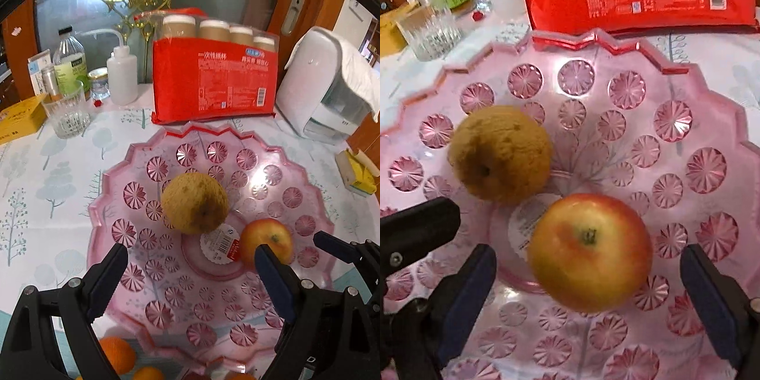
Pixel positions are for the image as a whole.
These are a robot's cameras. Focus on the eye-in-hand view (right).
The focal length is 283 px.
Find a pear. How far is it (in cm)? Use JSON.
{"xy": [499, 154], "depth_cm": 16.5}
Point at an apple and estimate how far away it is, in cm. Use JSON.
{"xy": [589, 253], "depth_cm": 12.8}
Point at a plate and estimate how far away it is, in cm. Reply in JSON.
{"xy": [758, 177], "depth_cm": 13.3}
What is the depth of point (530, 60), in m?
0.215
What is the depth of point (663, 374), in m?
0.100
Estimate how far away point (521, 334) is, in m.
0.147
